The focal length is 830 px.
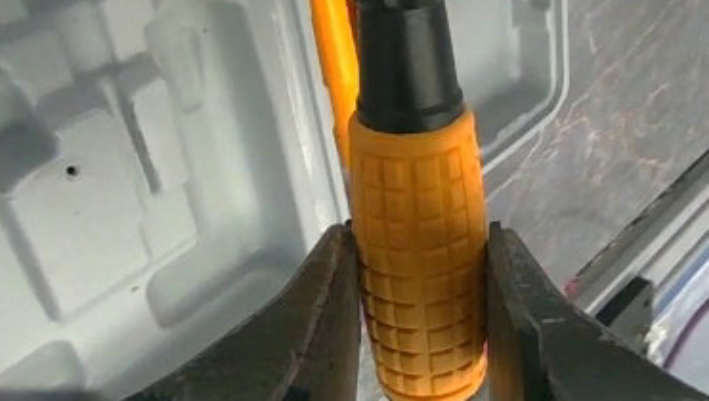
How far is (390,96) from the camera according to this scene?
119 mm

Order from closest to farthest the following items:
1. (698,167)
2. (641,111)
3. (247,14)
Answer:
(247,14) → (641,111) → (698,167)

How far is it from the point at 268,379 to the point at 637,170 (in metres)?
0.397

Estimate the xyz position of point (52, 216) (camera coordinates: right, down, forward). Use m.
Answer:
(-0.065, 0.003, 0.188)

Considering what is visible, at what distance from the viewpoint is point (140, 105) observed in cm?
19.4

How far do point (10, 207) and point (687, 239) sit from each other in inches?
17.80

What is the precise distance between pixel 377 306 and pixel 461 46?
0.176 metres

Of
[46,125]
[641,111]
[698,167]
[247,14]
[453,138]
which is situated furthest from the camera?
[698,167]

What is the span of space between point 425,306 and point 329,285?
0.083 feet

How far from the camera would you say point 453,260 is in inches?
5.11

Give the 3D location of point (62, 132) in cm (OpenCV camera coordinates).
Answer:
(-6.2, -1.5, 18.2)

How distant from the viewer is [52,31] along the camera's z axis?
17.8cm

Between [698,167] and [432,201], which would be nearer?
[432,201]

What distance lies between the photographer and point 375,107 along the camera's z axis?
0.121 meters

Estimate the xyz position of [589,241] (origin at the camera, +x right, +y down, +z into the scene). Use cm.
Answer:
(12.4, 2.1, 42.8)

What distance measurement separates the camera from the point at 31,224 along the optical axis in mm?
185

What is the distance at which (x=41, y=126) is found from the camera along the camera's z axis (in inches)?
7.09

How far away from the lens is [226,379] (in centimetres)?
8.4

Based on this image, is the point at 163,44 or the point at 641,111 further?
the point at 641,111

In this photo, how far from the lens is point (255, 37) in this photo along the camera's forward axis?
0.205 meters

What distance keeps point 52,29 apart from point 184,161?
1.92 inches

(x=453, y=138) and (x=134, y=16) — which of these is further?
(x=134, y=16)
